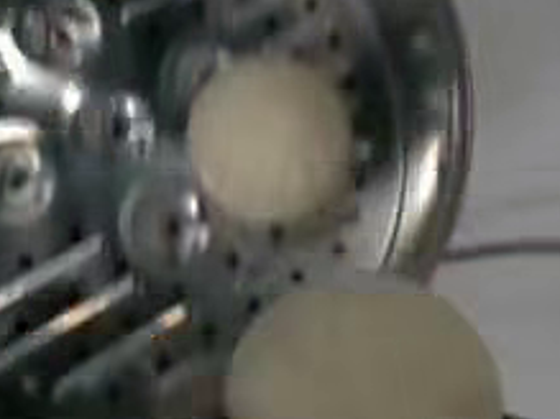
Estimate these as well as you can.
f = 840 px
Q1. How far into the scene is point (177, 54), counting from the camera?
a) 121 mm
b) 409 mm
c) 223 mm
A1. b

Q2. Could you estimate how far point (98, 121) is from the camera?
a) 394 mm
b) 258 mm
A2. a

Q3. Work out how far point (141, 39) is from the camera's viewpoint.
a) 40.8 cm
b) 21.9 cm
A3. a

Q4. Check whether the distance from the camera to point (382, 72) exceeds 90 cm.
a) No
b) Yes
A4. a

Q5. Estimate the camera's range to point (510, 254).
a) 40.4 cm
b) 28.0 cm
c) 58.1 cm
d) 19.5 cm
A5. c

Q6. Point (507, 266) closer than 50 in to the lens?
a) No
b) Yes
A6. b

